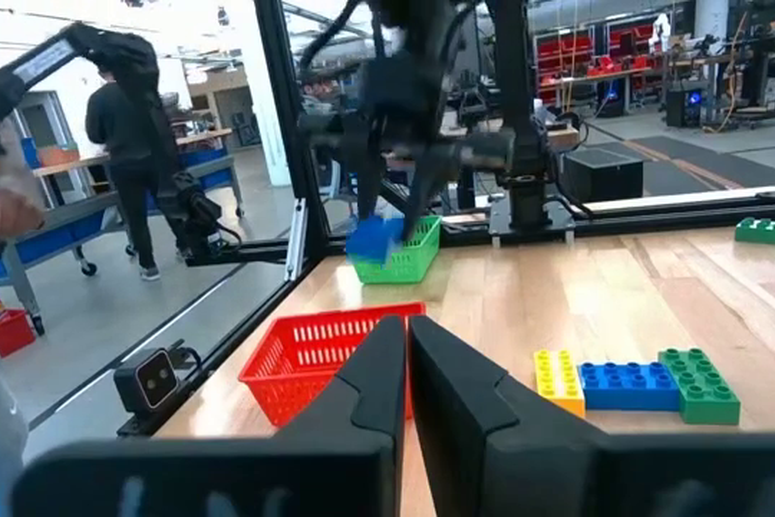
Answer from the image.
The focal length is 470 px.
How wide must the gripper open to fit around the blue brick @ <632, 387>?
~3.5 centimetres

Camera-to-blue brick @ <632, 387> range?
~33.8 centimetres

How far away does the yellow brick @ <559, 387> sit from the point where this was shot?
~34.8 centimetres

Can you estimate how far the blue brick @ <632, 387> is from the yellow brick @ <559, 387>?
~5.1 centimetres

